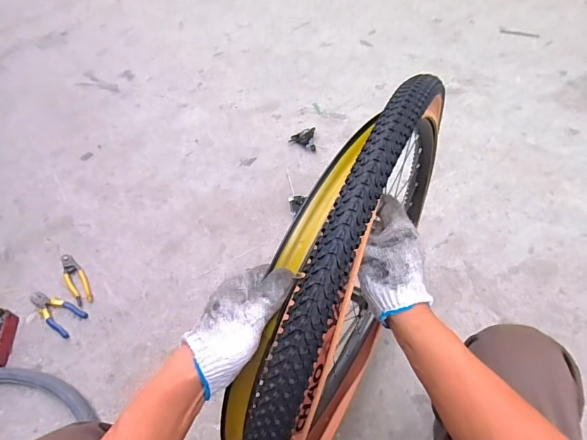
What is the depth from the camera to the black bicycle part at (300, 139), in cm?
143.4
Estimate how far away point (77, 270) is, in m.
1.17
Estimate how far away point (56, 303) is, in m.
1.12
